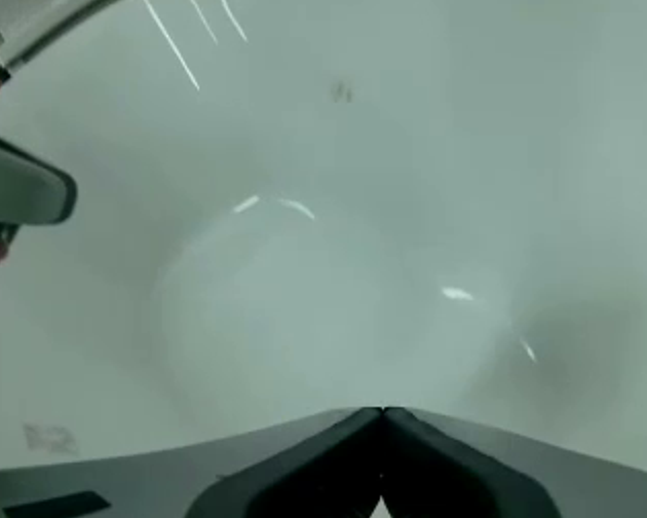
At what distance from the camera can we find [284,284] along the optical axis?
569 mm

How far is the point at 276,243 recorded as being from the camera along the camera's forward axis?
592 mm

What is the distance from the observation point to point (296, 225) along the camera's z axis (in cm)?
57.7

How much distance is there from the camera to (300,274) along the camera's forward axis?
0.560 m

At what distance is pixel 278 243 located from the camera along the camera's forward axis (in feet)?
1.934

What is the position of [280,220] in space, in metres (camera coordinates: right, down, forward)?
(-0.083, -0.072, 0.593)

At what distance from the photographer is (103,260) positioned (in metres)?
0.654

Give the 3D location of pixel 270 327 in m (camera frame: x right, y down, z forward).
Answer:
(-0.098, 0.124, 0.560)

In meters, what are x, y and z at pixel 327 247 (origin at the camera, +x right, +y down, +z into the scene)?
(0.007, -0.020, 0.545)

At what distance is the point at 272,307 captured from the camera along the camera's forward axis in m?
0.568

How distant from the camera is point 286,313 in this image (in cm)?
55.5

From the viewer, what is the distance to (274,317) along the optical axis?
0.562m
